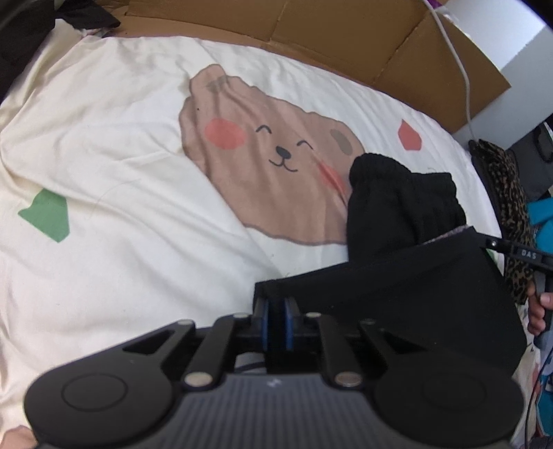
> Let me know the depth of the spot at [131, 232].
15.1 centimeters
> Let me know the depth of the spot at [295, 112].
25.3 centimeters
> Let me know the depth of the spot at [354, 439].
3.7 centimeters
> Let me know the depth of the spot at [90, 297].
12.6 centimeters
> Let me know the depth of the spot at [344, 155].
25.5 centimeters
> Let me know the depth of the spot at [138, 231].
15.2 centimeters
